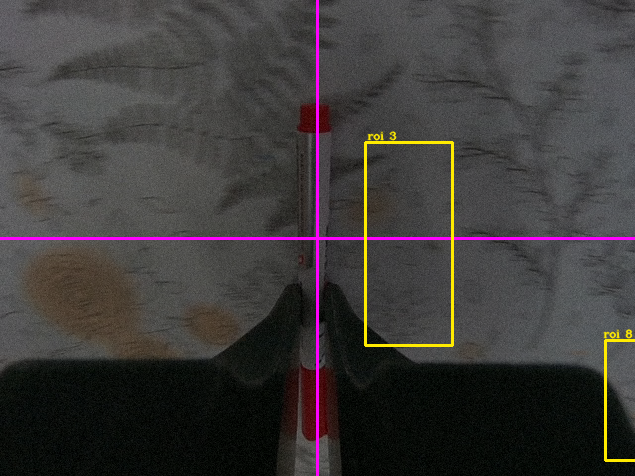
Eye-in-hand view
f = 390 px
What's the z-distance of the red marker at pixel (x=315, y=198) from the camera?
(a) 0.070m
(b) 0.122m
b
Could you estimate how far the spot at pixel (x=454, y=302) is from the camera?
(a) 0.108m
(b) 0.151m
b
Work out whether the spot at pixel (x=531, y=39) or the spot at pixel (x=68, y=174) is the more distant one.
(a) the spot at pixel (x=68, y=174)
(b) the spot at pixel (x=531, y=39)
a
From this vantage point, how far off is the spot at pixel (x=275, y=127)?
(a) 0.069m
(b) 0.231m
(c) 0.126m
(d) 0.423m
c
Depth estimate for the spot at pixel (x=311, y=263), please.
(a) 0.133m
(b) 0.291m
a
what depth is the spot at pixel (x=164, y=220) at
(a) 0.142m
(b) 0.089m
a
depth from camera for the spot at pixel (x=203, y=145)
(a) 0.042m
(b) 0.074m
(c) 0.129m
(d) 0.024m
c
